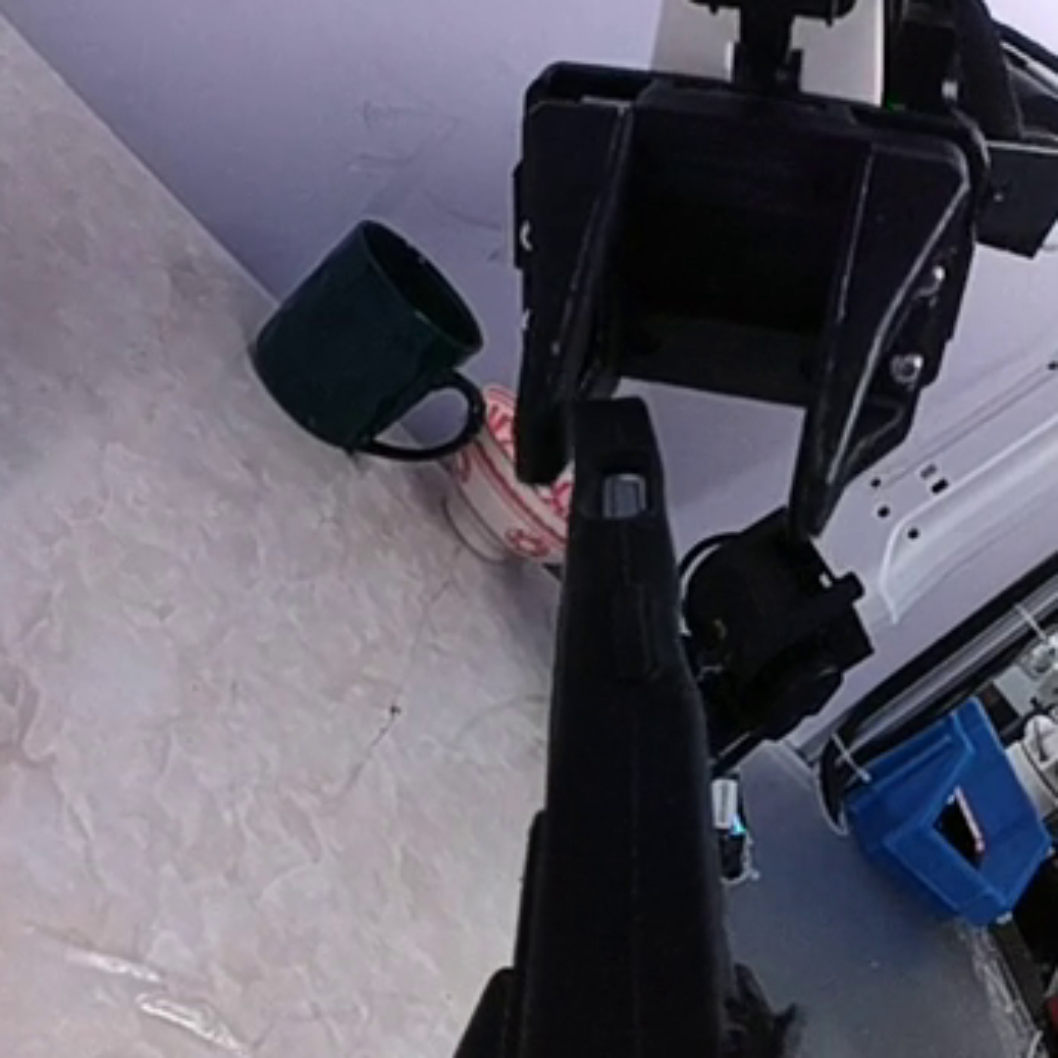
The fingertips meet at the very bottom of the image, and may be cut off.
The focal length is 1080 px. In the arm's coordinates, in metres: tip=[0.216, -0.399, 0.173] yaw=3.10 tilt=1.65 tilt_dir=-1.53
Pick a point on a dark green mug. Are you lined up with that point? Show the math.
Dark green mug: at (371, 334)
Going straight down, the gripper lands: below the image
Error right in the image ≈ -0.054 m
Error up in the image ≈ 0.427 m
Image right, in the arm's axes = (cos(yaw), sin(yaw)) = (cos(3.10), sin(3.10)) = (-0.999, 0.042)
Image up, in the arm's axes = (-sin(yaw), cos(yaw)) = (-0.042, -0.999)
Move = error right × image right + error up × image up = -0.054 × (-0.999, 0.042) + 0.427 × (-0.042, -0.999) = (0.036, -0.429) m
Goal = tip + move = (0.216, -0.399) + (0.036, -0.429) = (0.252, -0.828) m
Distance to move = √(0.036² + (-0.429)²) = 0.431 m
Lined up (within 0.02 m)? 0.431 ≥ 0.02, so no
